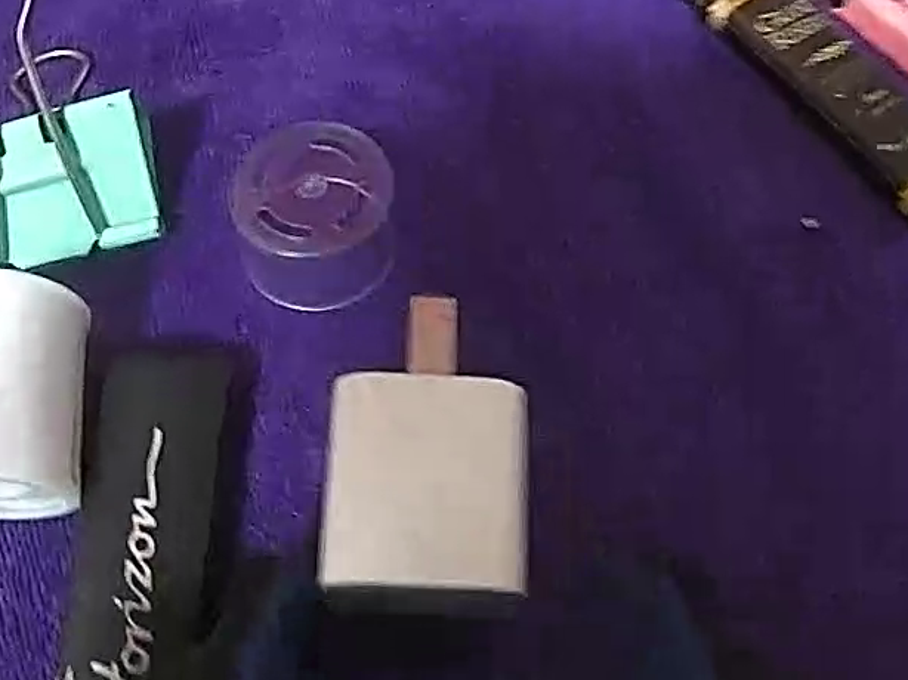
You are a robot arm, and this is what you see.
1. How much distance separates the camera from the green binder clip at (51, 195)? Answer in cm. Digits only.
14.3
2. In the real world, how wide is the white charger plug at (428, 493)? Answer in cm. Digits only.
2.6
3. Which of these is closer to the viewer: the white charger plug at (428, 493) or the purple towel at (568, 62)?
white charger plug
